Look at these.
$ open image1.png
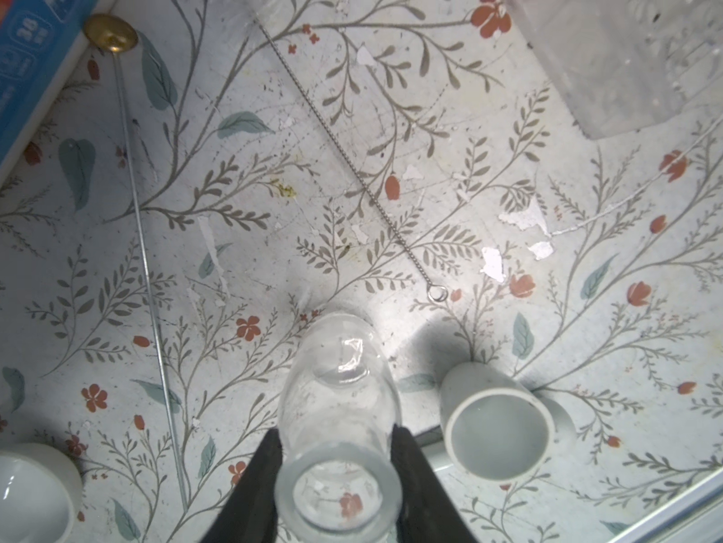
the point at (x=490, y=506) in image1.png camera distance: 18.8 centimetres
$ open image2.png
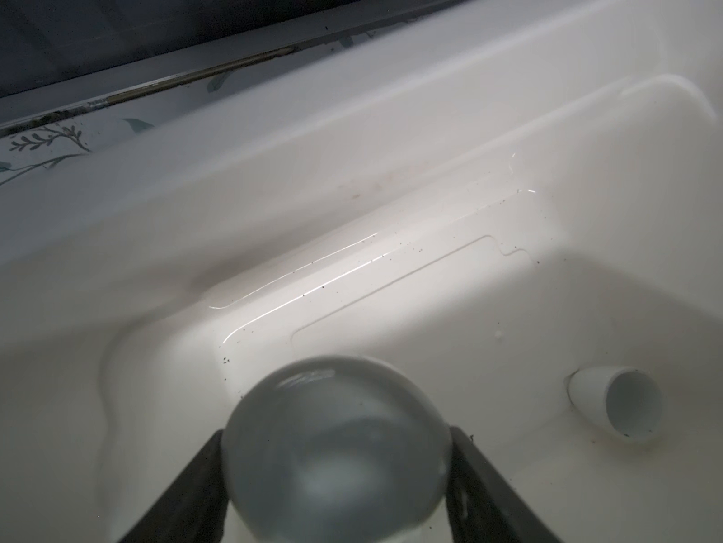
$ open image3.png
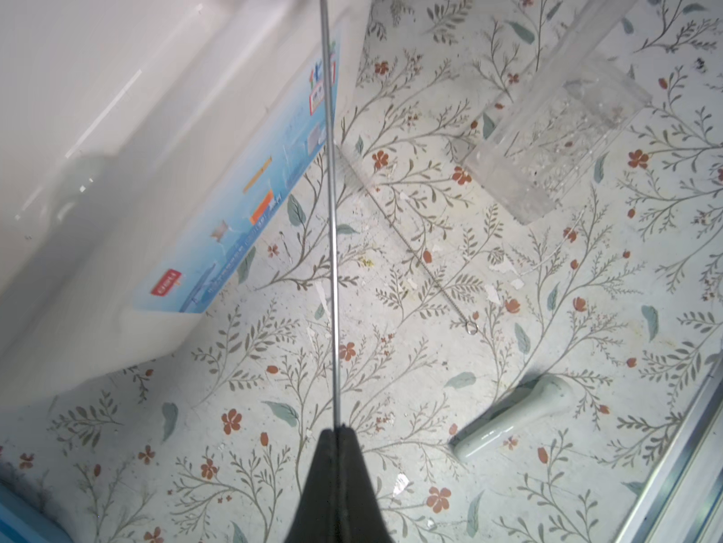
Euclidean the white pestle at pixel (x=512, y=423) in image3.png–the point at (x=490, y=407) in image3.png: 1.9 centimetres
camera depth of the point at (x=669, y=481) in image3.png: 25.8 centimetres
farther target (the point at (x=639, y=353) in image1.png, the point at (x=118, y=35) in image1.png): the point at (x=639, y=353) in image1.png
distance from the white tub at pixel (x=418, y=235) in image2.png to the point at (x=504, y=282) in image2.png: 7.5 centimetres
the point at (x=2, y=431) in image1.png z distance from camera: 17.0 centimetres
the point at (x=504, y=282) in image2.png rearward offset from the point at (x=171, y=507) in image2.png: 18.3 centimetres
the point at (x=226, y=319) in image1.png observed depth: 16.1 centimetres
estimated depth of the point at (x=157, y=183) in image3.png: 9.6 centimetres
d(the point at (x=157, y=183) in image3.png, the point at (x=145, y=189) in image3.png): 0.5 centimetres
